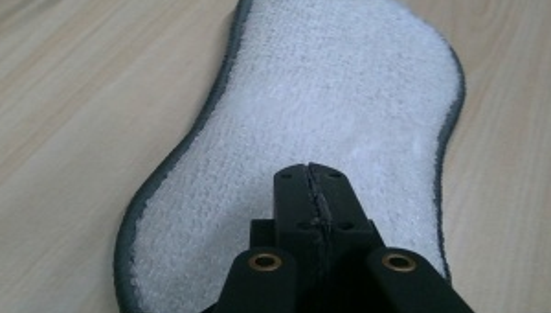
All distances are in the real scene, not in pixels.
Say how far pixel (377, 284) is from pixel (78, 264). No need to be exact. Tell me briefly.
Just about 90 mm.
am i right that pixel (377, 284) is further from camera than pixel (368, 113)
No
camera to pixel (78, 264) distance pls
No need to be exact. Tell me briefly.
Maybe 114 mm.
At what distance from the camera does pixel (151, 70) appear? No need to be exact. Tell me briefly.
154 mm.
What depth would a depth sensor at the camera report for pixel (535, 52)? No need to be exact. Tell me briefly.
Approximately 210 mm.
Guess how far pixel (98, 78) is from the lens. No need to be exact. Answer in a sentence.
It's roughly 148 mm from the lens.
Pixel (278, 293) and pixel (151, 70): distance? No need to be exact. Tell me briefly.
Looks like 117 mm.
